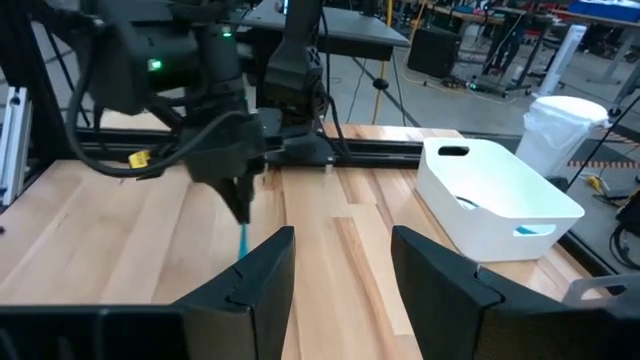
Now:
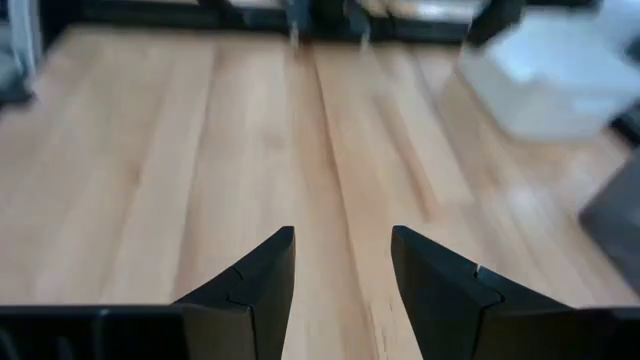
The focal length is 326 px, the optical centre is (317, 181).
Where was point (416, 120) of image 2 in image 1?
[376, 246]
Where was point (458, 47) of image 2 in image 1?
[415, 172]
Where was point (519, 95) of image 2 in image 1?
[468, 221]
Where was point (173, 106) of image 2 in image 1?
[139, 241]
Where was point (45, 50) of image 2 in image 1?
[24, 187]
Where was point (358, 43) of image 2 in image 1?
[323, 170]
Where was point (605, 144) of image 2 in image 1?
[558, 261]
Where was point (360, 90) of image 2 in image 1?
[323, 216]
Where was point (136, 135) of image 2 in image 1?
[96, 275]
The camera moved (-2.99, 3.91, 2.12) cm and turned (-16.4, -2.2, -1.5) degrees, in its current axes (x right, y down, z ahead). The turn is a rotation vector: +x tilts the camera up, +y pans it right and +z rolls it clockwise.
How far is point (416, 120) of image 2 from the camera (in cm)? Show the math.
In image 1: (376, 246)
Lens distortion: small
Without the rotation = (376, 246) rotated by (16.4, 2.2, 1.5) degrees = (388, 154)
Parallax in y = 154 - 120 = 34 px
Pixels from centre = 154 - 181 = -27 px
Depth = (focal length * move down - pixels from centre * move ahead) / parallax = (326 * 3.91 - (-27) * 2.12) / 34 = (1274.66 - (-57.24)) / 34 = 1331.9 / 34 = 39.2 cm
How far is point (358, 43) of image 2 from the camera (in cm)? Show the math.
In image 1: (323, 170)
Lens distortion: small
Without the rotation = (323, 170) rotated by (16.4, 2.2, 1.5) degrees = (338, 73)
Parallax in y = 73 - 43 = 30 px
Pixels from centre = 73 - 181 = -108 px
Depth = (focal length * move down - pixels from centre * move ahead) / parallax = (326 * 3.91 - (-108) * 2.12) / 30 = (1274.66 - (-228.96)) / 30 = 1503.62 / 30 = 50.1 cm
